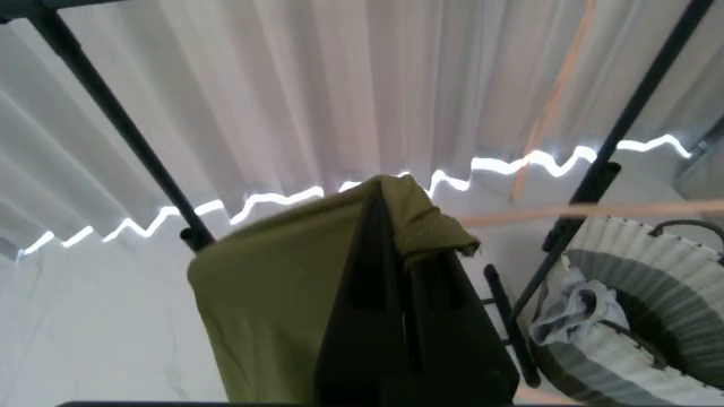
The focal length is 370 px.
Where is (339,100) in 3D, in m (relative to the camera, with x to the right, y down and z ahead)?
(-0.078, -0.369, 1.275)

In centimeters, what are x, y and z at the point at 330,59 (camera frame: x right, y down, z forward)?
(-10.0, -46.5, 115.5)

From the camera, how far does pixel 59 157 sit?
4.066 ft

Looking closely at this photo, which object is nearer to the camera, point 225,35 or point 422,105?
point 225,35

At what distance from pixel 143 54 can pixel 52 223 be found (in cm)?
90.4

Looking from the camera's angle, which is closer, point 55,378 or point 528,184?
point 55,378

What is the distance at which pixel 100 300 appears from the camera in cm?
136.8

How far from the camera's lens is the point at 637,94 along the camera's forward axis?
540 millimetres

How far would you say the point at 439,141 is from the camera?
1427 mm

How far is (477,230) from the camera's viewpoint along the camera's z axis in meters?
1.437

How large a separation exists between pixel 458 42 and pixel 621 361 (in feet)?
3.131

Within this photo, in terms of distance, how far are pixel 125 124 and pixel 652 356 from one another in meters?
0.984

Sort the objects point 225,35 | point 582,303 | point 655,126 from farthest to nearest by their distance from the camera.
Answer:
1. point 655,126
2. point 225,35
3. point 582,303

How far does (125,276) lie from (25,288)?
0.398 metres

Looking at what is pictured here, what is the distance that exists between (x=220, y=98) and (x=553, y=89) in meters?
1.190

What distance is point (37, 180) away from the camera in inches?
49.95

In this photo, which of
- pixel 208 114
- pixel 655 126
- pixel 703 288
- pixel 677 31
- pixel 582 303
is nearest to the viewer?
pixel 677 31

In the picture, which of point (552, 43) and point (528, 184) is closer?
point (552, 43)

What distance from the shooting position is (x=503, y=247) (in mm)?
1390

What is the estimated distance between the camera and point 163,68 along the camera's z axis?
1085 millimetres

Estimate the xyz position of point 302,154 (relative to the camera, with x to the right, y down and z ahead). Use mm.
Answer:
(-236, -202, 1444)

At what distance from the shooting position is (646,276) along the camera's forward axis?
0.982 metres

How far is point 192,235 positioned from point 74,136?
0.936 meters
